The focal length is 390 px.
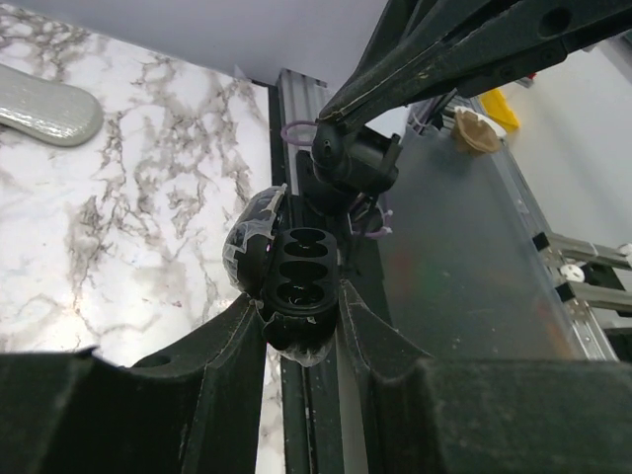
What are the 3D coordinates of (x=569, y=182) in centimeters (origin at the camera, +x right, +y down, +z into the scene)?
(137.2, -32.6, 209.7)

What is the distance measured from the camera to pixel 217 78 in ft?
2.034

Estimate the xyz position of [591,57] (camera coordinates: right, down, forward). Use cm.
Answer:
(153.0, -103.3, 214.9)

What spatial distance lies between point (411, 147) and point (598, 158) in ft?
5.761

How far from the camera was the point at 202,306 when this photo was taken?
404mm

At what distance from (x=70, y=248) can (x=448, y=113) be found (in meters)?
0.781

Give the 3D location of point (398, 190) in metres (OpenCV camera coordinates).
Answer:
(0.136, -0.088, 0.658)

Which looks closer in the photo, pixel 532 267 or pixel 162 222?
pixel 162 222

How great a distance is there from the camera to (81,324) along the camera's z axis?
345mm

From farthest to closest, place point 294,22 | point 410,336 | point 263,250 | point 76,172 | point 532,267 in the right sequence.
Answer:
point 532,267, point 294,22, point 410,336, point 76,172, point 263,250

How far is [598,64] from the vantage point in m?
2.087

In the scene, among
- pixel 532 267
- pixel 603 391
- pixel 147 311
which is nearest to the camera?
pixel 603 391

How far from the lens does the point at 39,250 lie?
0.364m

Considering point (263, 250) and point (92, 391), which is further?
point (263, 250)

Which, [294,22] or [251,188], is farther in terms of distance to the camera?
[294,22]

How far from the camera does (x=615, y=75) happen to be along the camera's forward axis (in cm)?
197.1

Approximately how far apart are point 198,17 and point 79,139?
297 millimetres

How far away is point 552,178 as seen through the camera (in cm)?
221.7

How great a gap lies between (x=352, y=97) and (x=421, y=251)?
0.488 meters

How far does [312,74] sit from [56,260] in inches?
21.11

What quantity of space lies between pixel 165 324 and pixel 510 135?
2.869 metres

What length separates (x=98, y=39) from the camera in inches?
21.76

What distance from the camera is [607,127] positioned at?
1.947m
